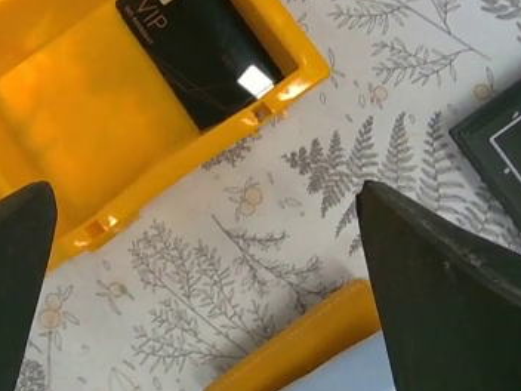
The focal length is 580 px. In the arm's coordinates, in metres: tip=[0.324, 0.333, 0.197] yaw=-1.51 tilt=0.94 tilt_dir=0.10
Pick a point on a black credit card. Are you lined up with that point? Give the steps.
Black credit card: pixel (191, 31)
Spot straight below the gripper: (226, 180)
Error right in the image ≈ -0.018 m
Error up in the image ≈ 0.081 m
Image right, in the arm's axes = (cos(yaw), sin(yaw)) = (cos(-1.51), sin(-1.51)) = (0.061, -0.998)
Image up, in the arm's axes = (-sin(yaw), cos(yaw)) = (0.998, 0.061)
Move = error right × image right + error up × image up = -0.018 × (0.061, -0.998) + 0.081 × (0.998, 0.061) = (0.080, 0.023) m
Target = tip + move = (0.324, 0.333) + (0.080, 0.023) = (0.404, 0.356) m
Length of the move = √(0.080² + 0.023²) = 0.083 m
Lined up (within 0.02 m)? 0.083 ≥ 0.02, so no
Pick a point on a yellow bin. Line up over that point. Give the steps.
Yellow bin: pixel (37, 85)
Spot straight below the gripper: (226, 180)
Error right in the image ≈ -0.108 m
Error up in the image ≈ 0.054 m
Image right, in the arm's axes = (cos(yaw), sin(yaw)) = (cos(-1.51), sin(-1.51)) = (0.061, -0.998)
Image up, in the arm's axes = (-sin(yaw), cos(yaw)) = (0.998, 0.061)
Move = error right × image right + error up × image up = -0.108 × (0.061, -0.998) + 0.054 × (0.998, 0.061) = (0.047, 0.111) m
Target = tip + move = (0.324, 0.333) + (0.047, 0.111) = (0.371, 0.444) m
Length of the move = √(0.047² + 0.111²) = 0.121 m
Already lined up (within 0.02 m)? 0.121 ≥ 0.02, so no
